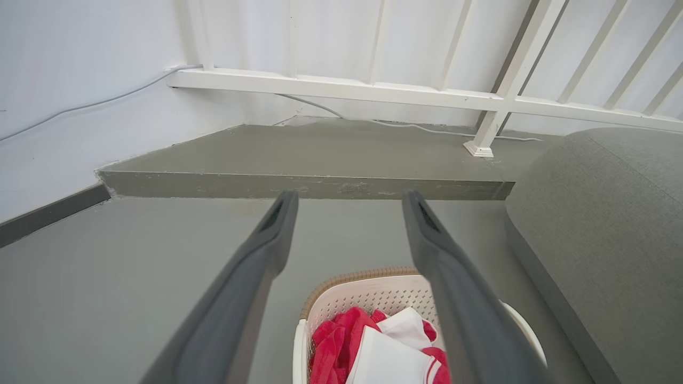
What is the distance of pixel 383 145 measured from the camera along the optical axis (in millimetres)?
793

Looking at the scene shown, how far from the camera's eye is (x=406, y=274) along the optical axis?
384 mm

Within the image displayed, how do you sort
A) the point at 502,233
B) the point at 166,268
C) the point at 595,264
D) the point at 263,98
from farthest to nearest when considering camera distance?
the point at 263,98 > the point at 502,233 > the point at 166,268 > the point at 595,264

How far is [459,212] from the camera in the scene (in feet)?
2.302

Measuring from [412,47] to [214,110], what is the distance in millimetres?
635

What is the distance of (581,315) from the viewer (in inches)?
15.26

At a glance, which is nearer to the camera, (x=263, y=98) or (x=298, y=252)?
(x=298, y=252)

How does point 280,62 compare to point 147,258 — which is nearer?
point 147,258

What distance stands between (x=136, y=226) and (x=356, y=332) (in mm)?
516

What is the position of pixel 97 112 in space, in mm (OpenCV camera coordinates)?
(-485, -143, 503)

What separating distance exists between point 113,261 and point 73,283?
6.7cm

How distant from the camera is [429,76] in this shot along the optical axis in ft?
2.923

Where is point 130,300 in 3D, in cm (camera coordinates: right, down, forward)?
(-36.2, 20.3, 43.6)

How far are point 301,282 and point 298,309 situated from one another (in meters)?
0.052

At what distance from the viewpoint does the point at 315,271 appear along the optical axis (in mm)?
523

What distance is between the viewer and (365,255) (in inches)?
22.16

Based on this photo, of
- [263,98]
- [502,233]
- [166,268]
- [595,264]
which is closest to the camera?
[595,264]

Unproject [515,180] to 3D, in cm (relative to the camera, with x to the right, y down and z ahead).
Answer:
(49.4, -0.8, 72.4)

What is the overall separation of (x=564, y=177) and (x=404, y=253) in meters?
0.328

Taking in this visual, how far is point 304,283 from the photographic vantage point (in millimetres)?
501

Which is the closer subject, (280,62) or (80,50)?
(80,50)

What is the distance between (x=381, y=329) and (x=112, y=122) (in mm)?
659

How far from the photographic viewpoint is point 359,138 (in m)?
0.809
